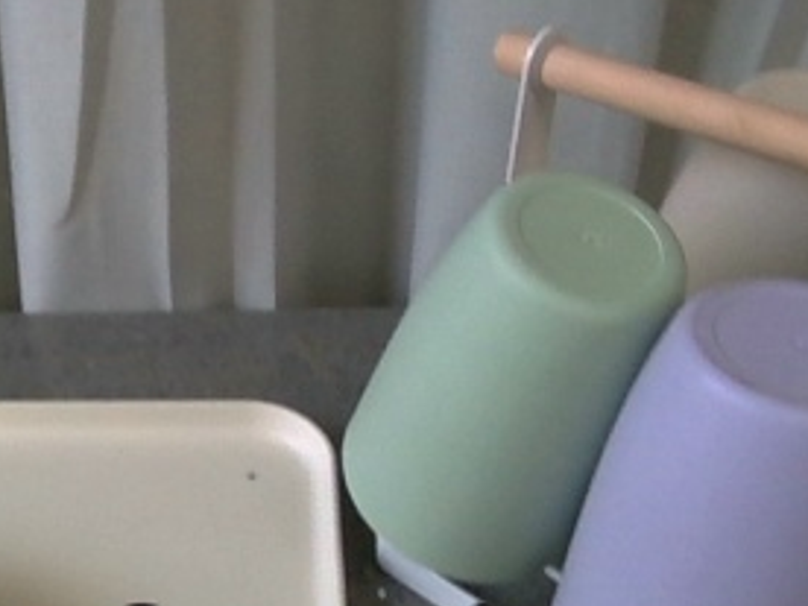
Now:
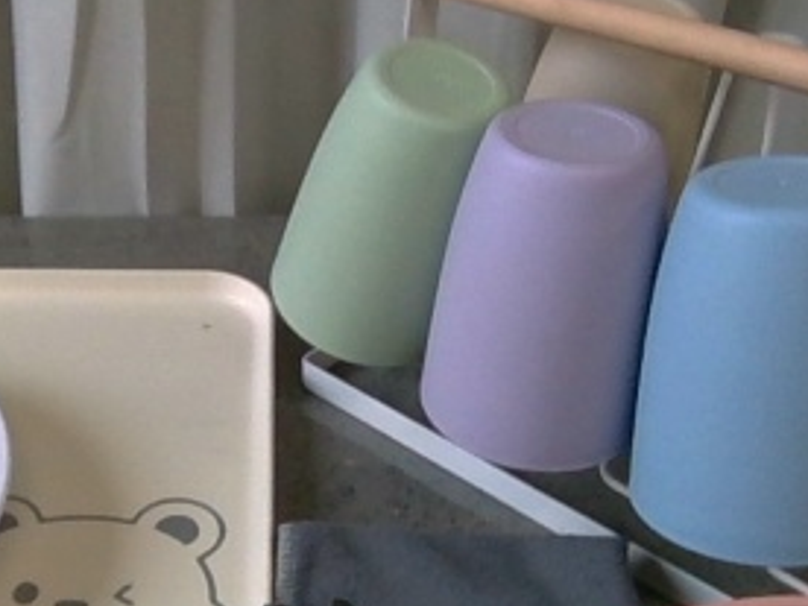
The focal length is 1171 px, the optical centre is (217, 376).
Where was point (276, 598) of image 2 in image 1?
out of view
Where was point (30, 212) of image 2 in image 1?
[31, 308]
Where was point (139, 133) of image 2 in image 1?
[159, 219]
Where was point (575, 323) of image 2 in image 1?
out of view
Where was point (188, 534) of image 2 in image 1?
out of view
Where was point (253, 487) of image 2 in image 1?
out of view
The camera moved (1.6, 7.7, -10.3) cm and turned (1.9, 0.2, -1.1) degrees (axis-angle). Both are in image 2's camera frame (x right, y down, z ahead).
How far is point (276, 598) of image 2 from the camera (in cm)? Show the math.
Match in image 1: out of view, so can't triangulate
Depth: about 39.4 cm
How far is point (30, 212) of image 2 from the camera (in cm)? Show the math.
Match in image 1: (31, 308)
Lens distortion: small
Without the rotation = (31, 308) rotated by (-1.9, -0.2, 1.1) degrees = (28, 343)
Parallax in y = 343 - 212 = 131 px
Pixels from centre = 343 - 376 = -33 px
Depth = (focal length * move down - pixels from centre * move ahead) / parallax = (1171 * 7.7 - (-33) * (-10.3)) / 131 = (9016.7 - 339.9) / 131 = 8676.8 / 131 = 66.2 cm
